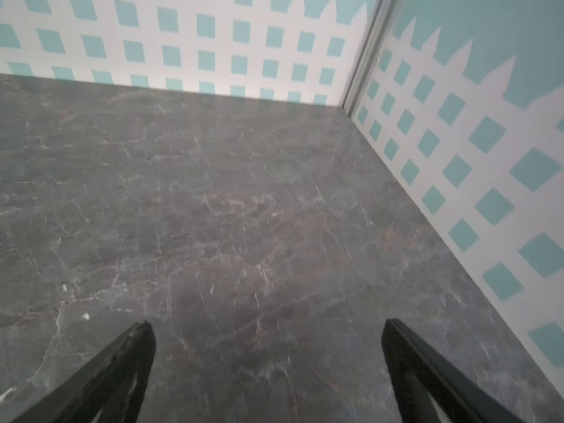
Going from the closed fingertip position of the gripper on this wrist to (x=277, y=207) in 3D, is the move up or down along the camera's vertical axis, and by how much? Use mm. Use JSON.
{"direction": "up", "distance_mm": 51}

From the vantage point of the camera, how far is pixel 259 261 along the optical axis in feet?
0.716

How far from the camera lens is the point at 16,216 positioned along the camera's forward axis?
193 mm

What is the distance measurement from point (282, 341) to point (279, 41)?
17.71 inches

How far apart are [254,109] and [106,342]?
35.9cm

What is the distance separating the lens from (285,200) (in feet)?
0.907

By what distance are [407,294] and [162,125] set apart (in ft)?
1.161

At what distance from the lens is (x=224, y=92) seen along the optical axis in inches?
18.17

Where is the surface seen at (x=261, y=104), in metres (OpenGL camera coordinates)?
(-0.040, 0.185, -0.426)

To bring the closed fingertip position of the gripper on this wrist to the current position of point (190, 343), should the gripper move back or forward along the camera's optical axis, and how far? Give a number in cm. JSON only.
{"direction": "forward", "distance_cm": 6.8}

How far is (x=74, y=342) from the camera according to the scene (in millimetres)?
149

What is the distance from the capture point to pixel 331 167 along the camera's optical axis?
13.38 inches

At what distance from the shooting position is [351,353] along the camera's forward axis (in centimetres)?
18.6

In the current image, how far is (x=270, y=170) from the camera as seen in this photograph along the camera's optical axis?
1.011ft

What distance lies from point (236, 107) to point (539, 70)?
366mm

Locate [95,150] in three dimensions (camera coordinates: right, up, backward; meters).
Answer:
(-0.221, 0.067, -0.264)

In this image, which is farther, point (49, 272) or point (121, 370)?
point (49, 272)

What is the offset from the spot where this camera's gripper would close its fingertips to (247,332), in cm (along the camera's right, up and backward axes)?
(-1.9, -3.7, -8.1)

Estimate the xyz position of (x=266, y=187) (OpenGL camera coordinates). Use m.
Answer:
(-0.020, 0.028, -0.284)

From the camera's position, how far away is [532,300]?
0.839 ft

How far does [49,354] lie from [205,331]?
9.5cm

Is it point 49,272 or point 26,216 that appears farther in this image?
point 26,216

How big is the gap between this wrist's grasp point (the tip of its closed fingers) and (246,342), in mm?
90

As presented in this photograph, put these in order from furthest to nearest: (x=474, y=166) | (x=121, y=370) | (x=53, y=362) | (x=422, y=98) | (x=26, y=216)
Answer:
1. (x=422, y=98)
2. (x=474, y=166)
3. (x=26, y=216)
4. (x=53, y=362)
5. (x=121, y=370)

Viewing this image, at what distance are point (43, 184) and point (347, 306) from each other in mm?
309

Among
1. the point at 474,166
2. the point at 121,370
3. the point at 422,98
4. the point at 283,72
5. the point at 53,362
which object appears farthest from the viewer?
the point at 283,72

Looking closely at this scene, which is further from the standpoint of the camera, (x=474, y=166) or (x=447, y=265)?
(x=474, y=166)
